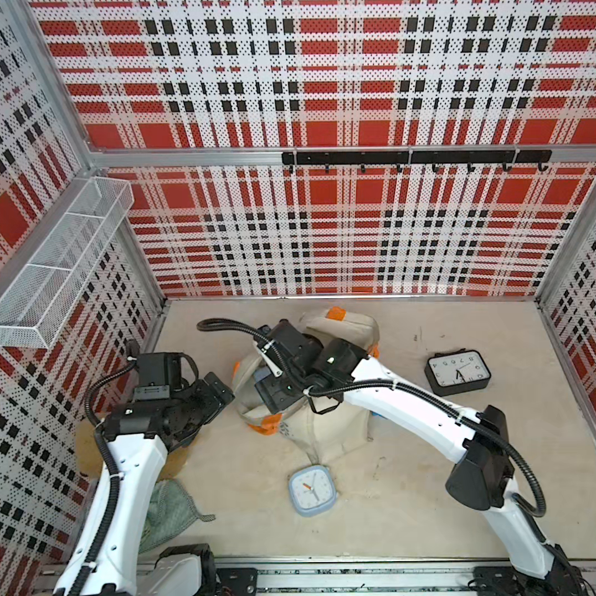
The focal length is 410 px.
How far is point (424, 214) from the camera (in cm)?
106.8
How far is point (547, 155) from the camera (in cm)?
89.6
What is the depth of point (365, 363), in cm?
57.6
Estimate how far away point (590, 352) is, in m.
1.061
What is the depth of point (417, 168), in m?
0.960
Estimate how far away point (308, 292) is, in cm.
128.8
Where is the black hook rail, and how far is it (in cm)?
(434, 157), 88.6 cm
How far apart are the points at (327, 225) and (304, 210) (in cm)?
7.3
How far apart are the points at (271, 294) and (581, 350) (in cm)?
90.1
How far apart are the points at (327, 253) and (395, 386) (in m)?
0.702
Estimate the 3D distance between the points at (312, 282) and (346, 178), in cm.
36.6
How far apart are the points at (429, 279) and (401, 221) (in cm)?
24.1
